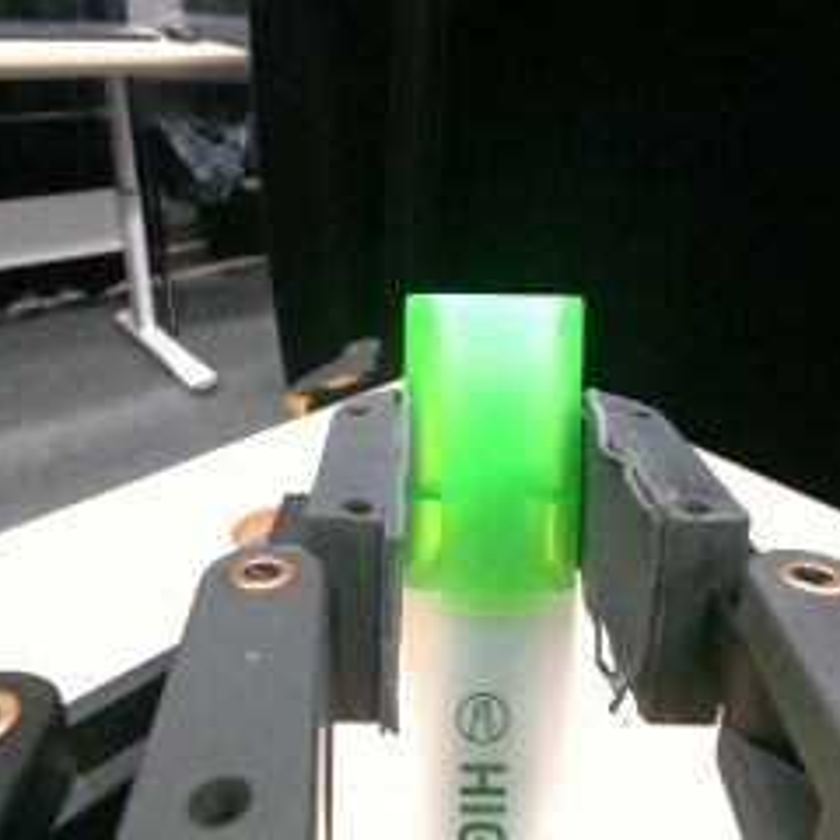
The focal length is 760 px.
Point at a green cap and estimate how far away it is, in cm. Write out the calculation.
Location: (491, 341)
Edge pixels: (495, 295), (495, 614)
Span in the image = 614 - 295 = 319 px
Real span ≈ 4.2 cm
Distance from the camera = focal length * real span / span in the image = 760 * 4.2 / 319 = 10.0 cm
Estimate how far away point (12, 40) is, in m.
1.494
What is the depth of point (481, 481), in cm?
9.8
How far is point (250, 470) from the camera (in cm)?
43.2
